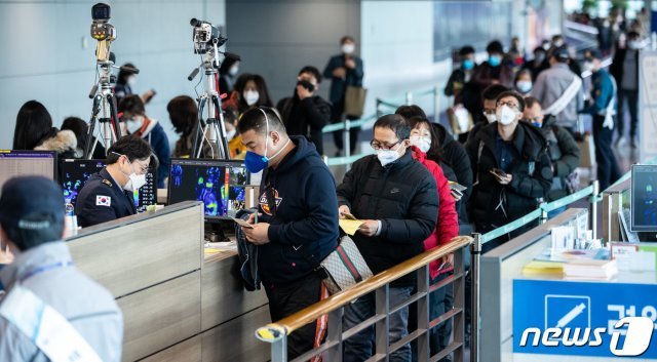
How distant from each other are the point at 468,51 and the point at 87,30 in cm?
528

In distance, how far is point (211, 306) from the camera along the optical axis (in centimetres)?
568

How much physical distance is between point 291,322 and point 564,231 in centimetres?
148

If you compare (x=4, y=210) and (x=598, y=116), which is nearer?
(x=4, y=210)

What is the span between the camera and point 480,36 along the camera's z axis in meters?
28.7

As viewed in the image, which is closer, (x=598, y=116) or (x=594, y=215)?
(x=594, y=215)

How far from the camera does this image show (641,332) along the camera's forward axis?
4668 millimetres

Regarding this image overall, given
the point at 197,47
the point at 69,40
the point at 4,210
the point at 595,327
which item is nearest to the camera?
the point at 4,210

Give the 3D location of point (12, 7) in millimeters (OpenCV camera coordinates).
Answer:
(-2858, -1571, 11117)

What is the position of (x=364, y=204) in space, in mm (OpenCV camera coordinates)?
(180, 116, 6055)

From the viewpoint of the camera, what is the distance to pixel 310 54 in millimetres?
18500

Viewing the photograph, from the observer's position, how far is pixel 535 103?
920 centimetres

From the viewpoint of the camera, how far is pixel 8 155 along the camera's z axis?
21.8 feet

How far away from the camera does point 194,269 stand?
5508 mm

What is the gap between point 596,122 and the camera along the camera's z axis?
545 inches

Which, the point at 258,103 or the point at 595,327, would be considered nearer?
the point at 595,327

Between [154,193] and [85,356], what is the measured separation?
3.32m

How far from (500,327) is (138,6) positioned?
31.5ft

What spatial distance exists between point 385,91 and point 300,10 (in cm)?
221

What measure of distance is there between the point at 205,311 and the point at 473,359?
5.68 ft

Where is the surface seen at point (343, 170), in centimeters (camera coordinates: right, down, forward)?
(17, -11, 1362)

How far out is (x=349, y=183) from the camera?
624cm

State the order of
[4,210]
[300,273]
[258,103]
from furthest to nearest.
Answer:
1. [258,103]
2. [300,273]
3. [4,210]
